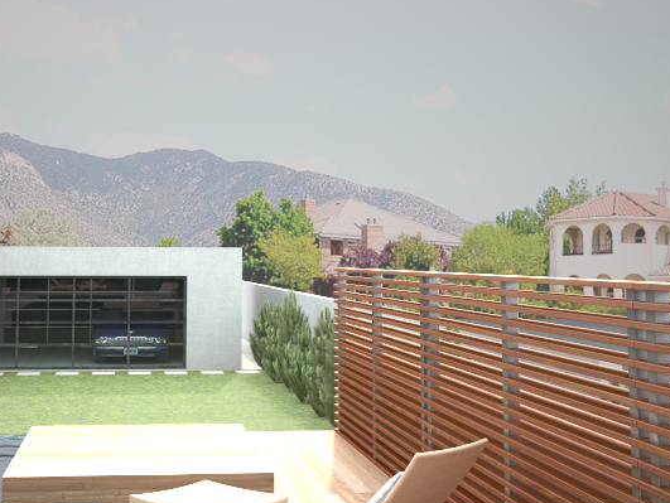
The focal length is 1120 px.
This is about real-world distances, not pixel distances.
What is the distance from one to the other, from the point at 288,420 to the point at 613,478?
12.1 meters

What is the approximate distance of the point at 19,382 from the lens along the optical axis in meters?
22.6

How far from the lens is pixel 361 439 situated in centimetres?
1100

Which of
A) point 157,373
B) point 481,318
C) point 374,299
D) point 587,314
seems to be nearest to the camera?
point 587,314

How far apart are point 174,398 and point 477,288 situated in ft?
44.2

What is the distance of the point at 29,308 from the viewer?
25092 mm

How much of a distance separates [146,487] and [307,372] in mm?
11263

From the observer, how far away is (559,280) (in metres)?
5.91

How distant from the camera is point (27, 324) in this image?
988 inches

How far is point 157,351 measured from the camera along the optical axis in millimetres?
25625

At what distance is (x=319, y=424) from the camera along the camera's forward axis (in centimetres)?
1707

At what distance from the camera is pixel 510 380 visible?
21.9 feet

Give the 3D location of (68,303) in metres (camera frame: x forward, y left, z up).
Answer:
(25.26, 6.06, -1.19)

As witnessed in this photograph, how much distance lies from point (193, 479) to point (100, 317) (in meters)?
17.5

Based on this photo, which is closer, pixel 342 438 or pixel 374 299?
pixel 374 299

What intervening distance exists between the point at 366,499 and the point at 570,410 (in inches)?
123

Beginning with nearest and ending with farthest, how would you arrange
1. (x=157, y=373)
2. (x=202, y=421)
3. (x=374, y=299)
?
(x=374, y=299)
(x=202, y=421)
(x=157, y=373)

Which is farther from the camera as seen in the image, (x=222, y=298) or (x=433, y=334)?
(x=222, y=298)

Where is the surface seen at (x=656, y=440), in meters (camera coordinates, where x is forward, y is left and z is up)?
(4.98, -1.36, -0.80)

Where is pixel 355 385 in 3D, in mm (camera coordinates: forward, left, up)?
(11134, -186, -1298)

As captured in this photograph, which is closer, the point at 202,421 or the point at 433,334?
the point at 433,334

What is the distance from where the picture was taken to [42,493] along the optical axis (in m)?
8.22

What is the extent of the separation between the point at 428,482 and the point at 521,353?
0.90 metres
